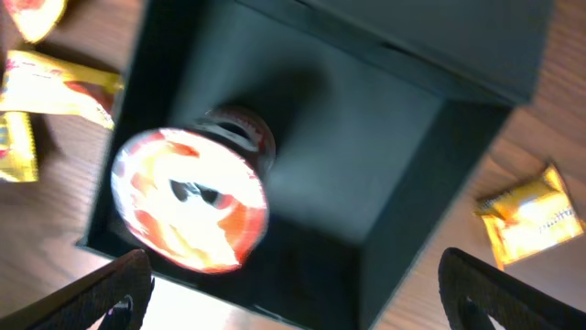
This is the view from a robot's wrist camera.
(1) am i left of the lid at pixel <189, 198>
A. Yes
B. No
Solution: B.
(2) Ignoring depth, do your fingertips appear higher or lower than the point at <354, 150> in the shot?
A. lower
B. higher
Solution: A.
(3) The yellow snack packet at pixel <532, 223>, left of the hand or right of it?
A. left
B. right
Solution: B.
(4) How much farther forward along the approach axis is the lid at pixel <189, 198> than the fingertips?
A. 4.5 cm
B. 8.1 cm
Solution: A.
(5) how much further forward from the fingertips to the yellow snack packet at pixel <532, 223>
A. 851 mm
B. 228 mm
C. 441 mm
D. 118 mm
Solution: D.
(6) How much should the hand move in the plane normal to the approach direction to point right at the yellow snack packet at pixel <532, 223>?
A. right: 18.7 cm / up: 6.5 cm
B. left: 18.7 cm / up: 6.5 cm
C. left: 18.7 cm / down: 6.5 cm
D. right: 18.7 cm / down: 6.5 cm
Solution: D.
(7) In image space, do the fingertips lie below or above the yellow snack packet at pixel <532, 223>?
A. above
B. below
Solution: B.
